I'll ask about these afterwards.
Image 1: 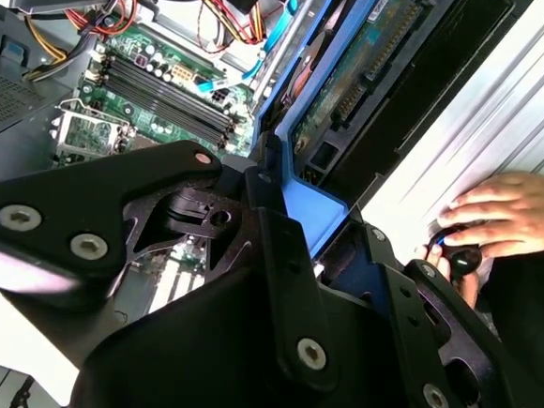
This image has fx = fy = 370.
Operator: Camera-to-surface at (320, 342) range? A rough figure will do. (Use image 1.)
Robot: 7 centimeters
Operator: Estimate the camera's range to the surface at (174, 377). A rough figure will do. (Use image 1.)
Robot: 6 centimeters
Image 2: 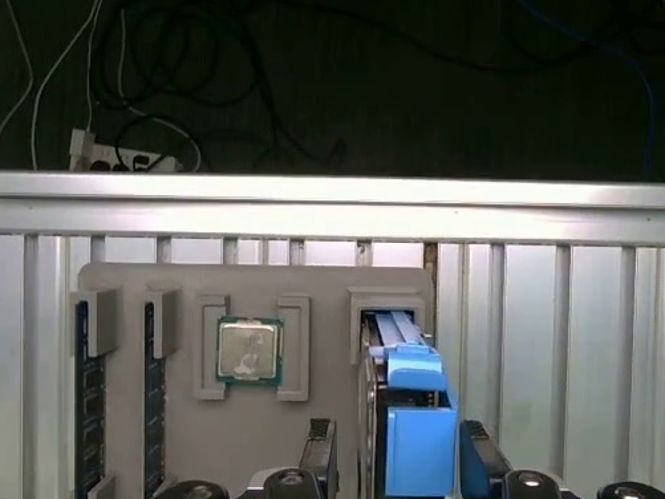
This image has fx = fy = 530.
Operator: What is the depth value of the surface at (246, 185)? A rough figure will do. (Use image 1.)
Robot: 11 centimeters
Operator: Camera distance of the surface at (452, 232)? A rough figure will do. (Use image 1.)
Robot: 46 centimeters
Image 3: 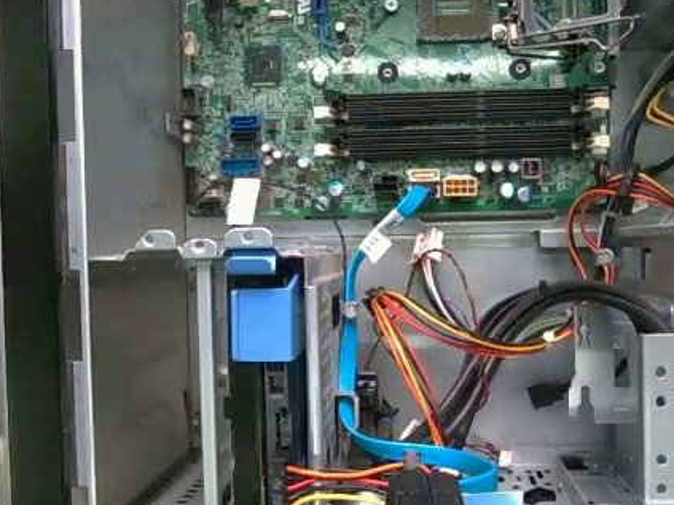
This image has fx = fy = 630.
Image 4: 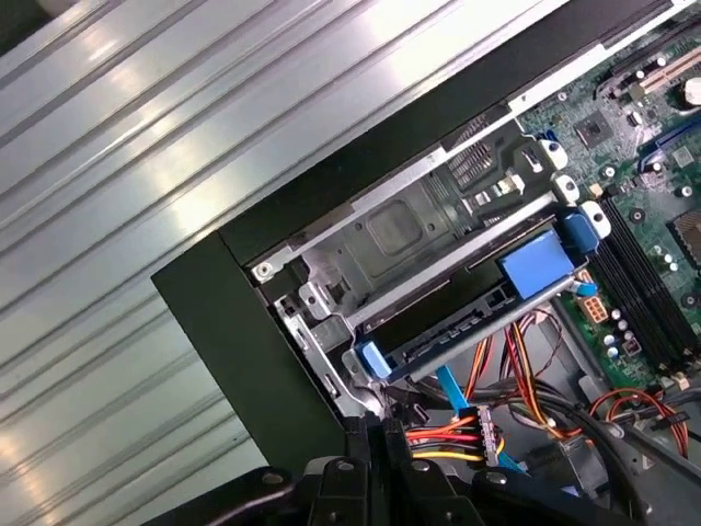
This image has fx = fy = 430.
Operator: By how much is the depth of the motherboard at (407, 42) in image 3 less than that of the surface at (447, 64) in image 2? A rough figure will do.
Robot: 74 centimeters
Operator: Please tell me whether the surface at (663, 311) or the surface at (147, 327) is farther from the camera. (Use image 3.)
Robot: The surface at (147, 327)
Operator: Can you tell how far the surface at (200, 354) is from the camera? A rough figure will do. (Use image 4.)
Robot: 18 centimeters
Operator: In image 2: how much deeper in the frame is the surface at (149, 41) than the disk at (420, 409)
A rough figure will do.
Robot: 100 centimeters
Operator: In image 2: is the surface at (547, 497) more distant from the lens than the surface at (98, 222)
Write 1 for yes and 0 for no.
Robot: 0
